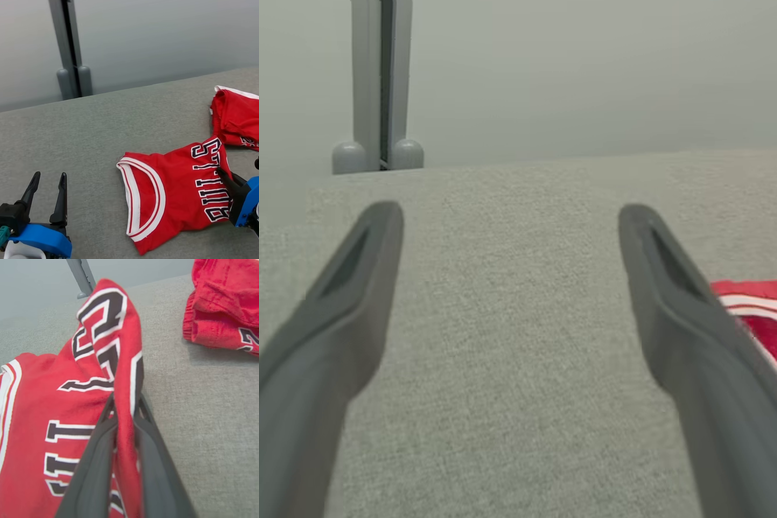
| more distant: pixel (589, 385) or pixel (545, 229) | Pixel (545, 229) |
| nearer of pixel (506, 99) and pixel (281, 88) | Pixel (281, 88) |
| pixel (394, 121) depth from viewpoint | 28.0 in |
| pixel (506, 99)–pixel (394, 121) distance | 5.8 in |
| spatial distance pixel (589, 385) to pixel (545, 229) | 4.8 in |
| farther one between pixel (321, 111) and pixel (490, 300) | Pixel (321, 111) |
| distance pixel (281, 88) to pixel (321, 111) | 2.0 in |
